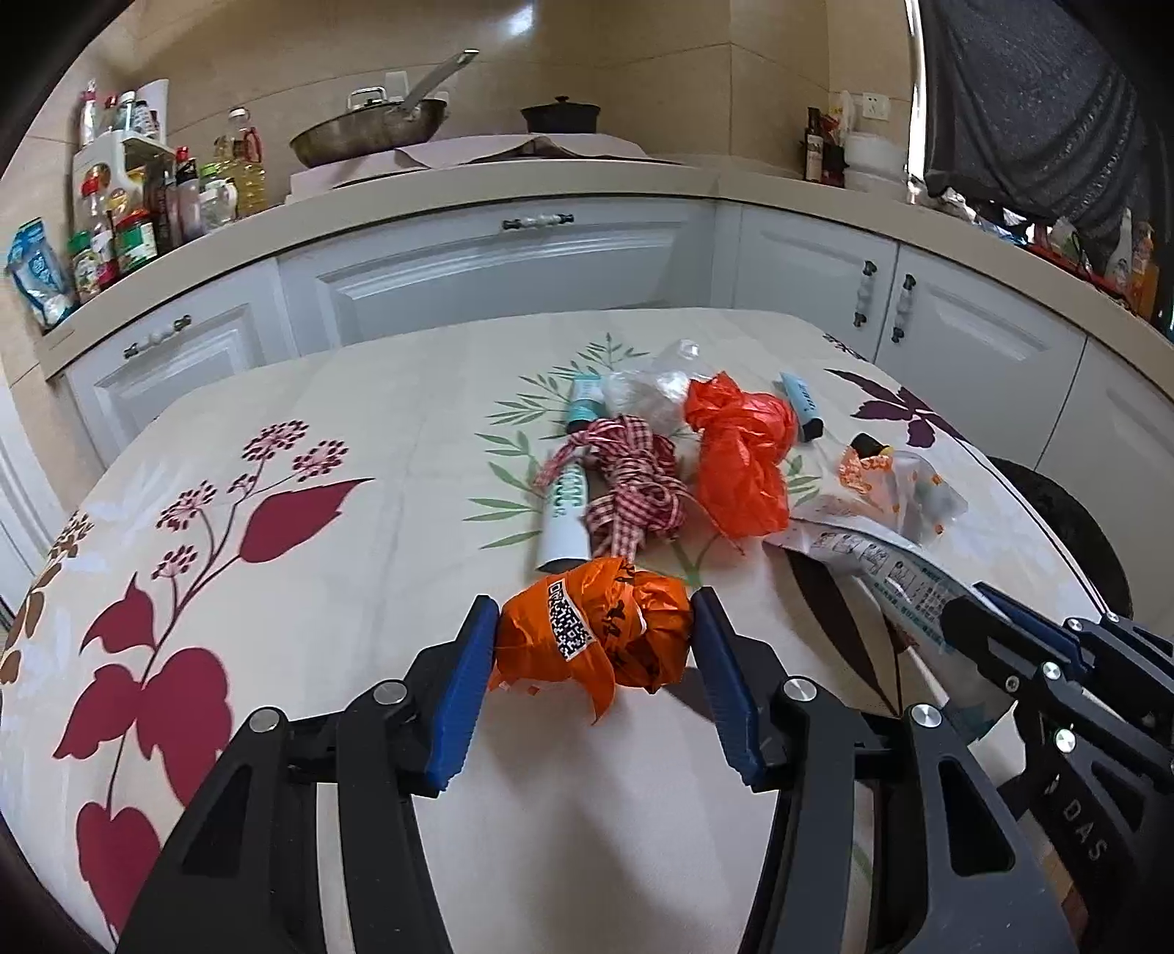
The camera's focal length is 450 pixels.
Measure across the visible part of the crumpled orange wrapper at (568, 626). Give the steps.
True size ≈ 5.0 cm
Opposite edges: (502, 608), (685, 660)
Size in pixels = sqrt((685 - 502)^2 + (660 - 608)^2) = 190 px
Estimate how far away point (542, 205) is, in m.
0.601
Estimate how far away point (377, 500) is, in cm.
21.3
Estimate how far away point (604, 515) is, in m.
0.181
